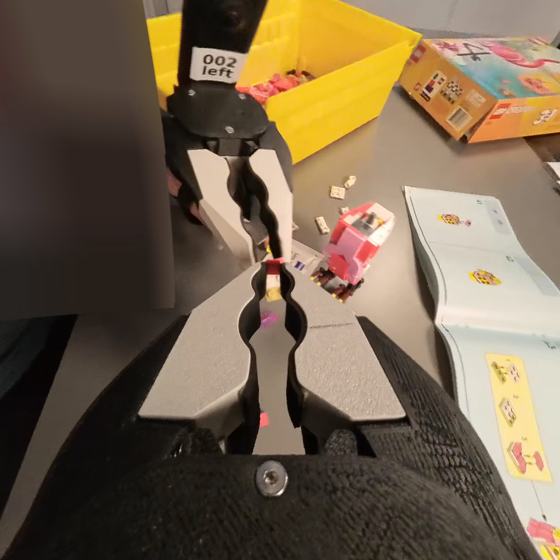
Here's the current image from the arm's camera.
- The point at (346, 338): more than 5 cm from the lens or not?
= Yep
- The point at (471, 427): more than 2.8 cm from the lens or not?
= Yep
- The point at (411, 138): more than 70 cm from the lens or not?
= Nope
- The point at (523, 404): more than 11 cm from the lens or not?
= Yep
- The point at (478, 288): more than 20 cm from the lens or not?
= Yep
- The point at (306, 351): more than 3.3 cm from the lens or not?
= Yep
